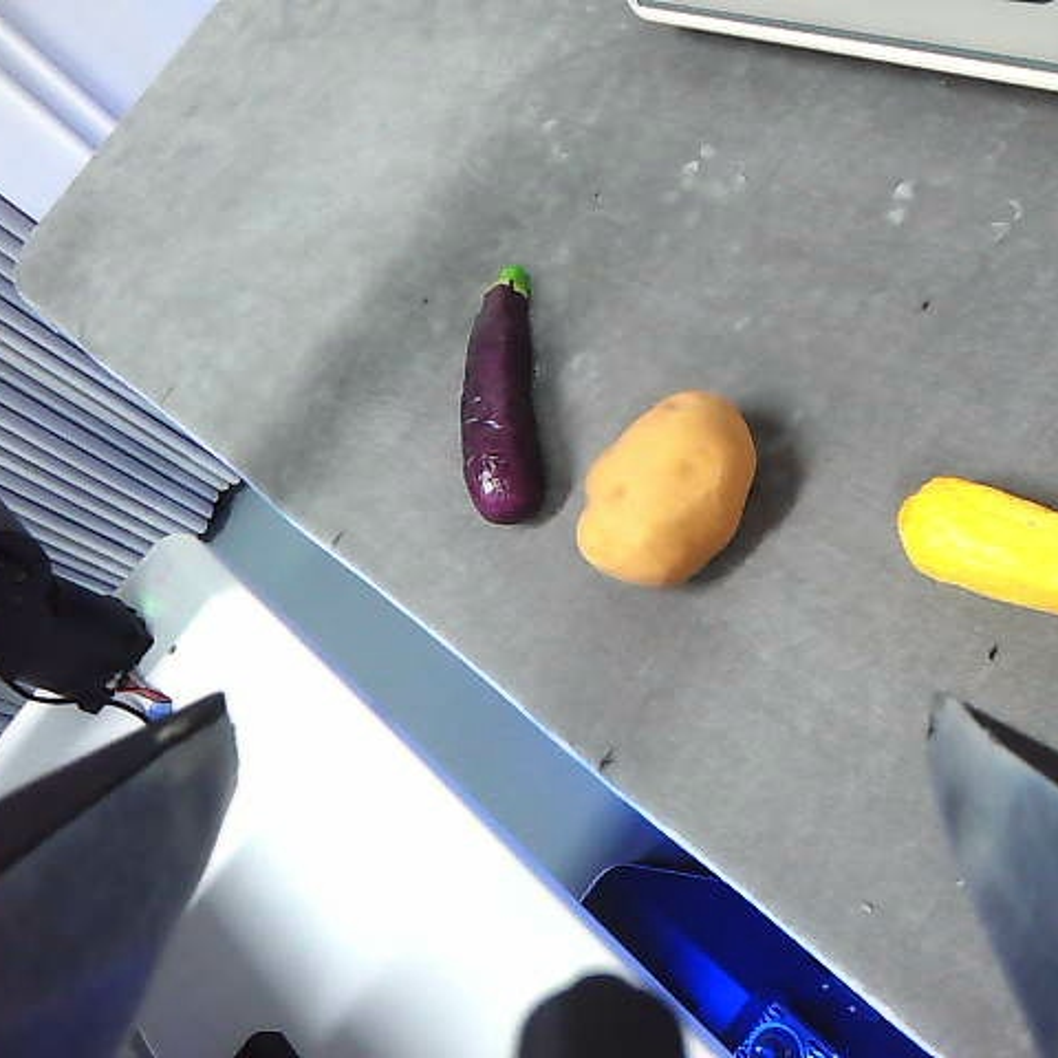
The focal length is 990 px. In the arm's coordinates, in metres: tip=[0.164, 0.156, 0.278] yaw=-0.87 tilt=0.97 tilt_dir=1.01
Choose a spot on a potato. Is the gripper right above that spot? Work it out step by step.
Potato: at (671, 486)
Spot straight below the gripper: (887, 964)
Gap right in the image ≈ -0.050 m
Gap up in the image ≈ 0.173 m
Image right, in the arm's axes = (cos(yaw), sin(yaw)) = (cos(-0.87), sin(-0.87)) = (0.645, -0.764)
Image up, in the arm's axes = (-sin(yaw), cos(yaw)) = (0.764, 0.645)
Move = gap right · image right + gap up · image up = -0.050 · (0.645, -0.764) + 0.173 · (0.764, 0.645) = (0.100, 0.150) m
New position = tip + move = (0.164, 0.156) + (0.100, 0.150) = (0.264, 0.306) m
Distance to move = √(0.100² + 0.150²) = 0.180 m
Lined up (within 0.02 m)? 0.180 ≥ 0.02, so no
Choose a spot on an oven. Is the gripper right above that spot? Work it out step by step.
Oven: at (964, 34)
Spot straight below the gripper: (887, 964)
Gap right in the image ≈ 0.096 m
Gap up in the image ≈ 0.360 m
Image right, in the arm's axes = (cos(yaw), sin(yaw)) = (cos(-0.87), sin(-0.87)) = (0.645, -0.764)
Image up, in the arm's axes = (-sin(yaw), cos(yaw)) = (0.764, 0.645)
Move = gap right · image right + gap up · image up = 0.096 · (0.645, -0.764) + 0.360 · (0.764, 0.645) = (0.337, 0.159) m
New position = tip + move = (0.164, 0.156) + (0.337, 0.159) = (0.501, 0.315) m
Distance to move = √(0.337² + 0.159²) = 0.373 m
Lined up (within 0.02 m)? 0.373 ≥ 0.02, so no
